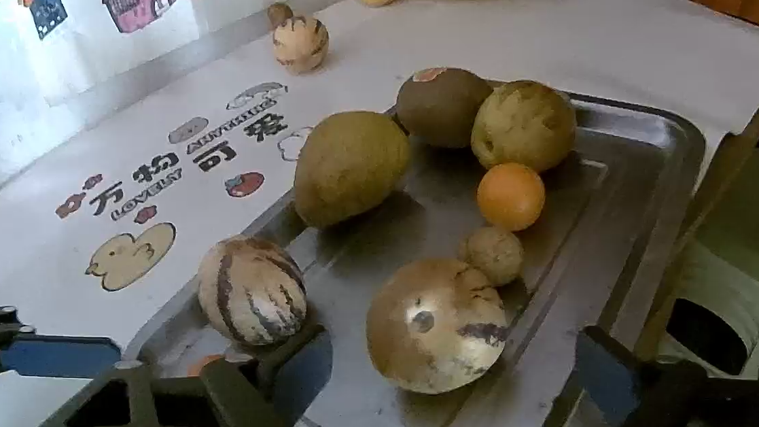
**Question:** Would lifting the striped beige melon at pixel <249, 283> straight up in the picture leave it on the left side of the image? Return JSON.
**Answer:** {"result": "yes"}

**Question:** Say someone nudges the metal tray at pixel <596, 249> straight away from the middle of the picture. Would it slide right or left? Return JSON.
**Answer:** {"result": "right"}

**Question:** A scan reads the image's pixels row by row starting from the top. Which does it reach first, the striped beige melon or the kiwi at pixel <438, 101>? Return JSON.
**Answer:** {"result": "the kiwi"}

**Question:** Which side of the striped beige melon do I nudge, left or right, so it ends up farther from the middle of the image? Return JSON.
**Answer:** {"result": "right"}

